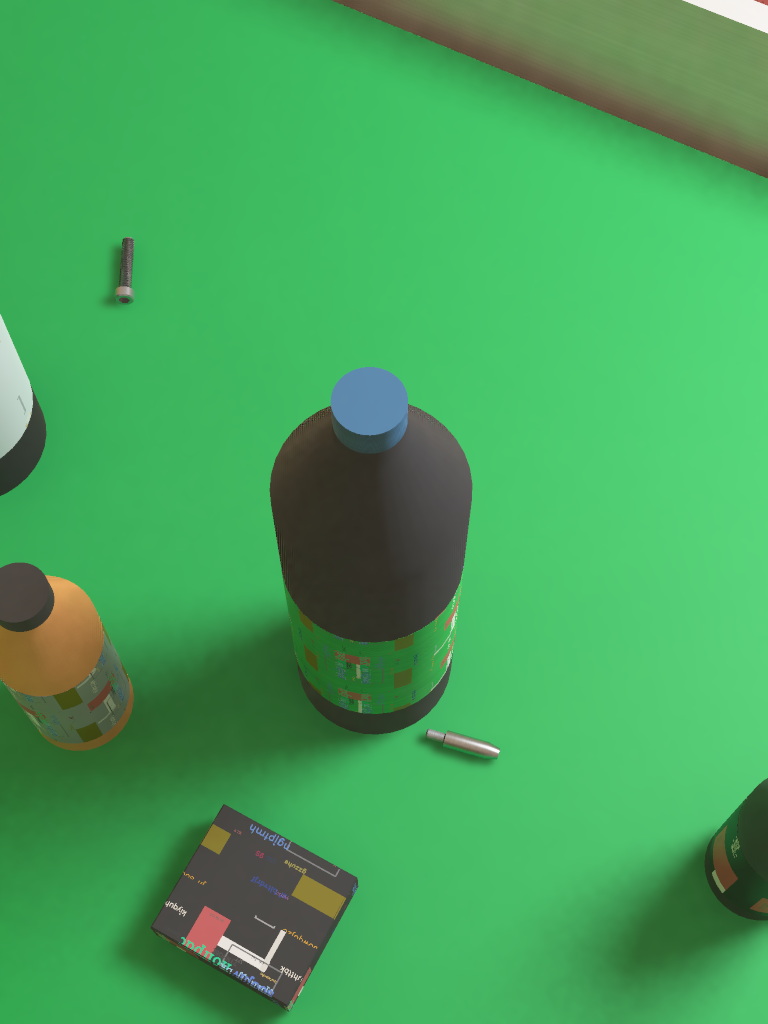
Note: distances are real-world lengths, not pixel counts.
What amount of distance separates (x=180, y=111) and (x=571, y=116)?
0.264 m

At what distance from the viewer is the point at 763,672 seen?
0.875 metres

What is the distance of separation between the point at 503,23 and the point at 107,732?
1.773 feet

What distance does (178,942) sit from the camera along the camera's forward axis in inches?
31.05

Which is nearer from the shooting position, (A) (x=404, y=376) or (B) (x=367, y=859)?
(B) (x=367, y=859)

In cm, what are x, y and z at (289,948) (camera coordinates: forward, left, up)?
(78.7, 4.8, -22.3)

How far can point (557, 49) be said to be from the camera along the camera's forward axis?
3.381ft

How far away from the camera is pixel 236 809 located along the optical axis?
0.843 m

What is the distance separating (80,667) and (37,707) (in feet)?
0.154

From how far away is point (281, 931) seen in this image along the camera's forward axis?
0.791 meters

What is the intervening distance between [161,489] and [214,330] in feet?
0.373

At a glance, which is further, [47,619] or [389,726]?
[389,726]

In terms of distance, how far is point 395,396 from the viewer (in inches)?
23.46

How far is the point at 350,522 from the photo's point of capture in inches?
24.83

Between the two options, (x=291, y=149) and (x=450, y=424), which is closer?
(x=450, y=424)

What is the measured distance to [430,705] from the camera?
855 mm

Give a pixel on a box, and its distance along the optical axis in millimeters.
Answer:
[255,907], 796 millimeters

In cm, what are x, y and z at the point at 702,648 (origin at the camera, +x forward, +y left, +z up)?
(88.1, -18.3, -7.8)
